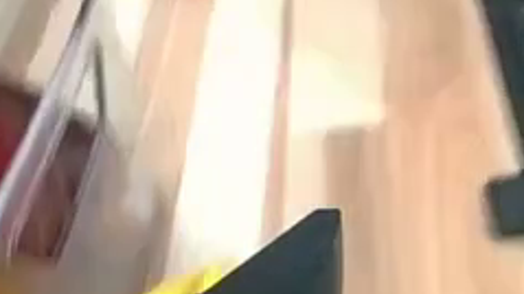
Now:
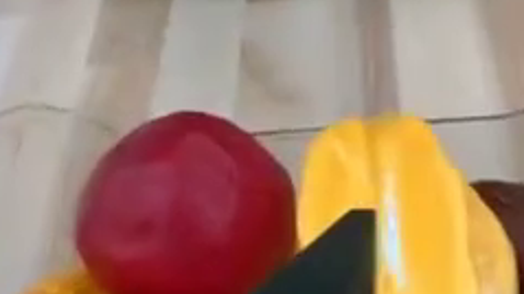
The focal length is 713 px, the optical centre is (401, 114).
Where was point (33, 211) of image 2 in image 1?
out of view
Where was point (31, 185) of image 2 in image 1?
out of view
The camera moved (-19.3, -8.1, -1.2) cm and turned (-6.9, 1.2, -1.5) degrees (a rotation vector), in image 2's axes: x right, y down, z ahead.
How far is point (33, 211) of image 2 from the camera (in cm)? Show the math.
Same point in image 1: out of view, so can't triangulate
Estimated depth ≈ 32.9 cm
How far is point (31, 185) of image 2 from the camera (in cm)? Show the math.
Same point in image 1: out of view, so can't triangulate
Estimated depth ≈ 33.9 cm
